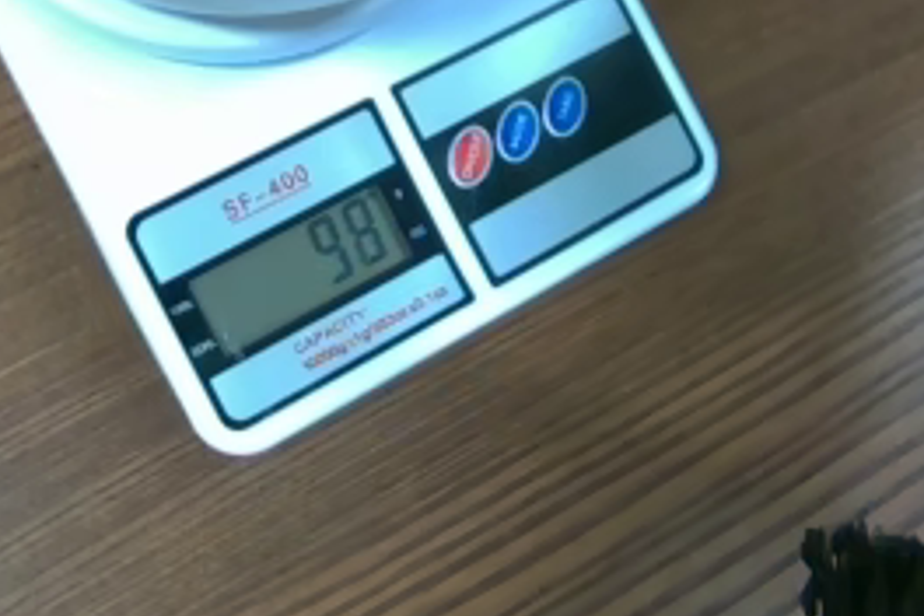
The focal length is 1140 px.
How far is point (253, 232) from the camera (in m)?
0.268
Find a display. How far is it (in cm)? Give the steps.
Pixel: (341, 246)
Opposite edges: (207, 323), (393, 218)
Size in pixels = √((393 - 207)² + (323 - 218)²) = 214 px
True size ≈ 5.1 cm
Distance = focal length · true size / size in pixels = 1140 · 5.1 / 214 = 27.2 cm
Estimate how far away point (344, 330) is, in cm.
27.0
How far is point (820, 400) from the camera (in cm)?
30.2
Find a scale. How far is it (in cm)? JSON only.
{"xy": [358, 173], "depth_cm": 27.6}
